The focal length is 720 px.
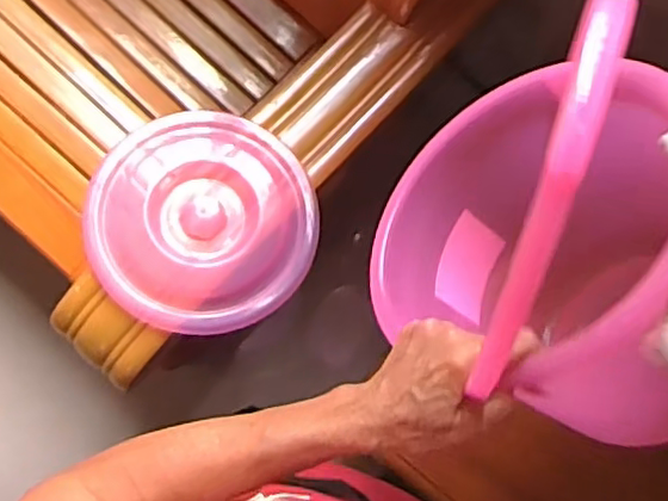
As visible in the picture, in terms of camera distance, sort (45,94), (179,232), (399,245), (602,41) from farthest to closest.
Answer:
(45,94) → (179,232) → (399,245) → (602,41)

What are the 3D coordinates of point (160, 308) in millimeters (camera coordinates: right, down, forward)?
(-185, 62, 770)

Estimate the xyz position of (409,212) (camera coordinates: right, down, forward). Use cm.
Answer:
(6.1, -3.0, 57.6)

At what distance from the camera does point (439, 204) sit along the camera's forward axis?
1.941 feet

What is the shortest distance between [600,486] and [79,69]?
36.43 inches

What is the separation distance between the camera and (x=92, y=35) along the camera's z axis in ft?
3.623

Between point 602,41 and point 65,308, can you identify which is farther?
point 65,308

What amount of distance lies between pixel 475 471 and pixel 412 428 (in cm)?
53.0

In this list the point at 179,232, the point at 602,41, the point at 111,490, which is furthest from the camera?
the point at 179,232

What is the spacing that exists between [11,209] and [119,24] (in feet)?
1.088

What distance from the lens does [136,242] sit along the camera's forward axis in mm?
809

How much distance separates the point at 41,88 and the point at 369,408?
853 millimetres

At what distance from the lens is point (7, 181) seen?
1.032 metres

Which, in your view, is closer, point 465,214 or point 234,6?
point 465,214

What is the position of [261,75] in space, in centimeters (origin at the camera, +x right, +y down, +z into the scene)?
(-11.4, -27.5, 113.2)

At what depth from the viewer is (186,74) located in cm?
112.6

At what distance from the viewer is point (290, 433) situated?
1.405 feet

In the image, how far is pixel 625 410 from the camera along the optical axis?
506mm

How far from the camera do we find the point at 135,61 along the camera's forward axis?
3.648 ft

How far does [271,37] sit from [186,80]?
0.150 meters

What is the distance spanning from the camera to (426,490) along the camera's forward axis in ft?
2.990

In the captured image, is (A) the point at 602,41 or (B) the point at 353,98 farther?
(B) the point at 353,98

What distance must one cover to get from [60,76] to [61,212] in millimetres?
211
